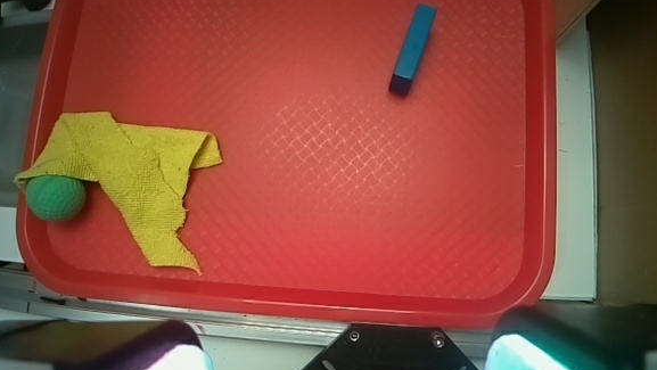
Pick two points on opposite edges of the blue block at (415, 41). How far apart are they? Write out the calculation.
Real size ≈ 7.3 cm
Edge pixels: (396, 95), (428, 6)
Size in the image = √((428 − 396)² + (95 − 6)²) = 95 px
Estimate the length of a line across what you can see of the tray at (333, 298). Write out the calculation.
Real size ≈ 41.7 cm
Edge pixels: (33, 108), (555, 140)
Size in the image = √((555 − 33)² + (140 − 108)²) = 523 px
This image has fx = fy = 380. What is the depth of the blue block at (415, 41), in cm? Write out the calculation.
Depth = focal length × real size ÷ size in the image = 380 × 7.3 ÷ 95 = 29.2 cm
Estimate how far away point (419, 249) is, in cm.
28.6
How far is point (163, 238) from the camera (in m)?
0.288
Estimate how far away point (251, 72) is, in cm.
30.5
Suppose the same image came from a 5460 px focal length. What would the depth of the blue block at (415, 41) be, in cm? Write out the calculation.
Depth = focal length × real size ÷ size in the image = 5460 × 7.3 ÷ 95 = 419.6 cm
